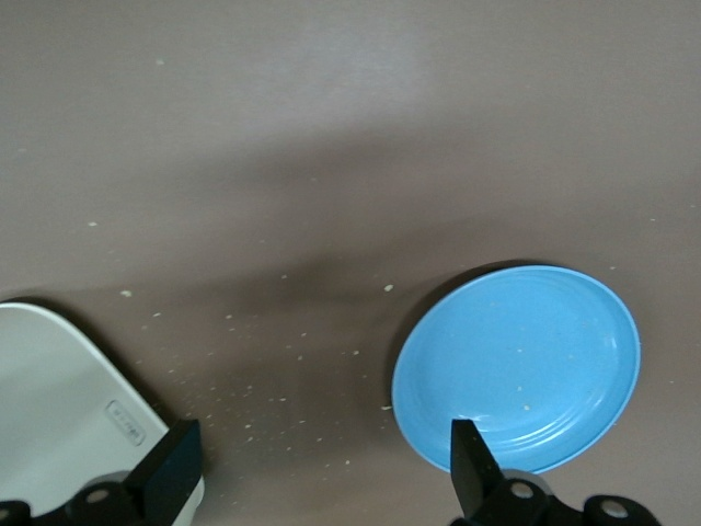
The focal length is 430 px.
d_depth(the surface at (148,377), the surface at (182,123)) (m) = 0.06
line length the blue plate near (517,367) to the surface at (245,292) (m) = 0.23
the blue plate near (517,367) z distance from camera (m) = 0.35
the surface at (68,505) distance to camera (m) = 0.10
